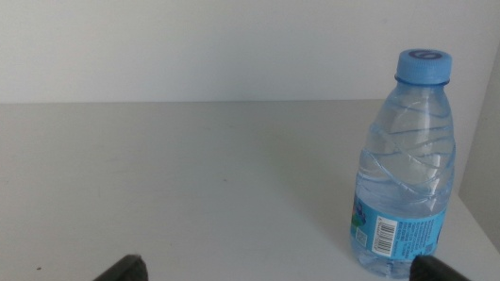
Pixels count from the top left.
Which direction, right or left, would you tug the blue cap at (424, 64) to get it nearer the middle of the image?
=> Left
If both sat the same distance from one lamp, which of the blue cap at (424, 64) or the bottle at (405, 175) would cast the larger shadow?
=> The bottle
